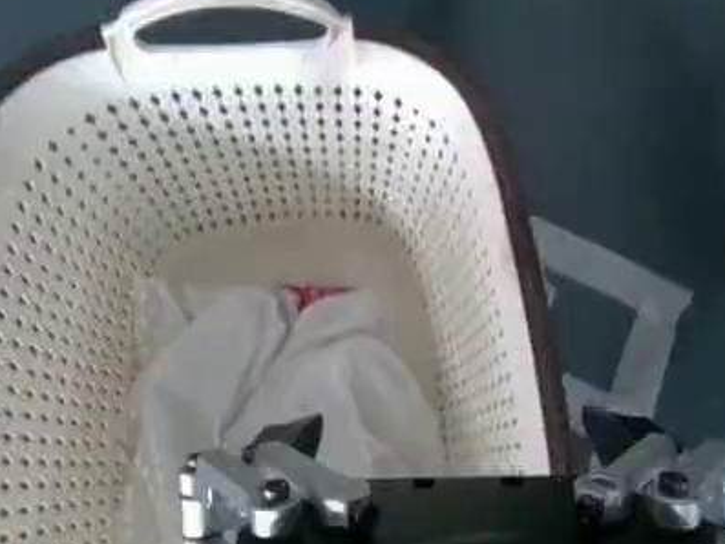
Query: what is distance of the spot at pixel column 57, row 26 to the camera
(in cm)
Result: 66.1 centimetres
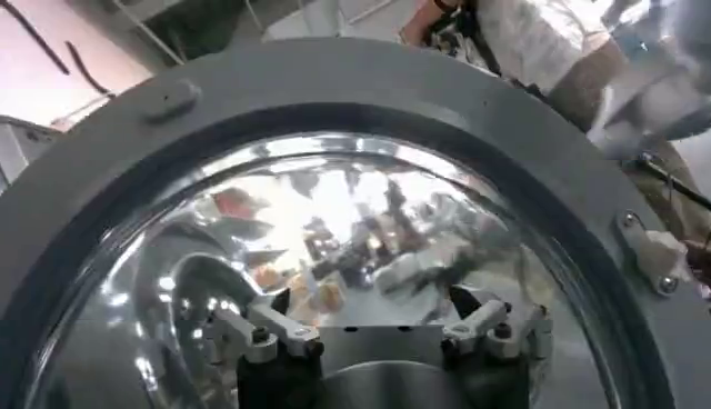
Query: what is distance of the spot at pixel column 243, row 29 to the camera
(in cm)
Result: 507.4 centimetres
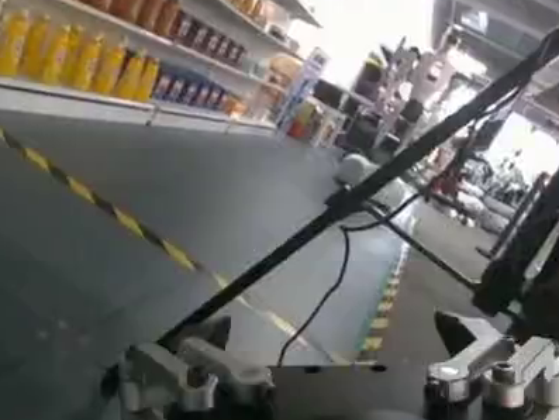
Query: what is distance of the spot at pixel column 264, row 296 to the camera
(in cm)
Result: 134.4 centimetres
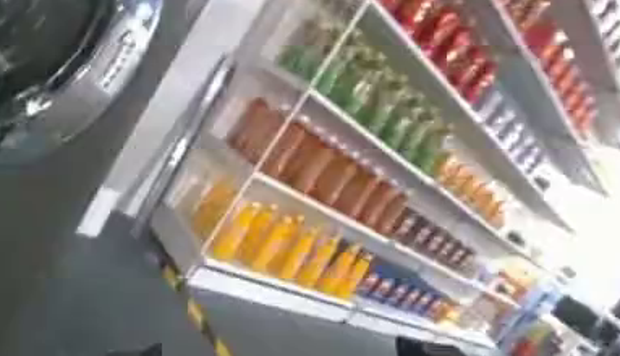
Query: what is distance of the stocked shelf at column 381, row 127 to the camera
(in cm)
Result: 182.5 centimetres
